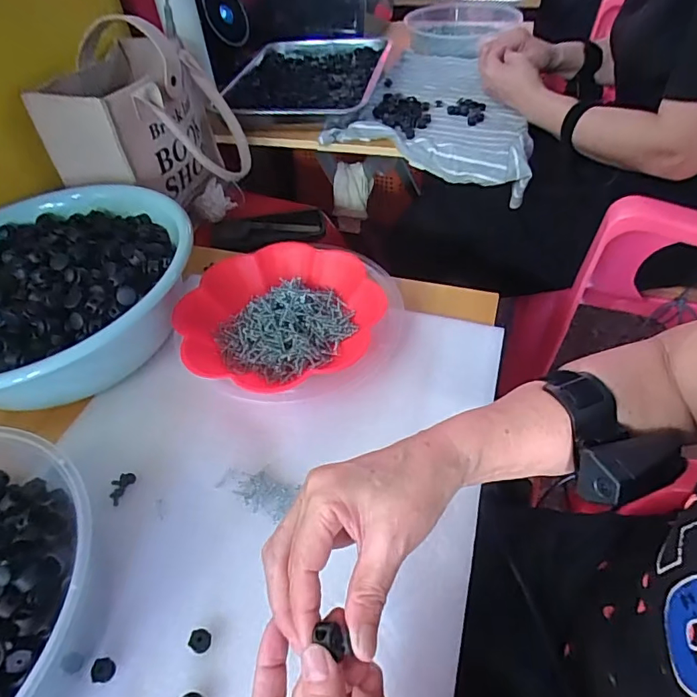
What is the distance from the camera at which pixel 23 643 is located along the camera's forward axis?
11.74 inches

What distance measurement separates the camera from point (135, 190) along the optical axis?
21.95 inches

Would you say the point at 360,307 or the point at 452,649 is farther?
the point at 360,307

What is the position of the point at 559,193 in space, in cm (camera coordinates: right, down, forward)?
(29.8, -21.9, 68.8)

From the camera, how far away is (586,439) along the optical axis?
329 millimetres

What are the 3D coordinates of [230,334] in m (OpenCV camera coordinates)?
(-0.122, -0.014, 0.505)

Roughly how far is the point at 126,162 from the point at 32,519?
418 millimetres

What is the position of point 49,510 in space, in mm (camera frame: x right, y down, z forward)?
(-218, 118, 354)

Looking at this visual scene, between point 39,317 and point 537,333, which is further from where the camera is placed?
point 537,333

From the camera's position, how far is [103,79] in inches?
24.97

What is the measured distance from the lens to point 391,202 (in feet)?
4.08

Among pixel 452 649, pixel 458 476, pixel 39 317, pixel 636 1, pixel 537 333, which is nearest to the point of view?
pixel 458 476

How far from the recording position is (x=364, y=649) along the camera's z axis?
0.789ft

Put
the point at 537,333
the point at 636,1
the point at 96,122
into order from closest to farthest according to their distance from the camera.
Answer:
1. the point at 96,122
2. the point at 636,1
3. the point at 537,333

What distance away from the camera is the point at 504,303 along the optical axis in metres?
0.83

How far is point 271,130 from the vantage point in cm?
69.7

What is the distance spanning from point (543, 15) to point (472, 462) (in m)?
1.08

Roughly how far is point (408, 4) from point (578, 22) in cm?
38.1

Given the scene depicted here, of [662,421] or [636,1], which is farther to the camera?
[636,1]

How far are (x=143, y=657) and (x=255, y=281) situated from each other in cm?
35.6

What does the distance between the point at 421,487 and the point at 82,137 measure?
0.56 metres

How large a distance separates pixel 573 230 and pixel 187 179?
54.9cm

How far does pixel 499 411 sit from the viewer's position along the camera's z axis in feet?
1.07
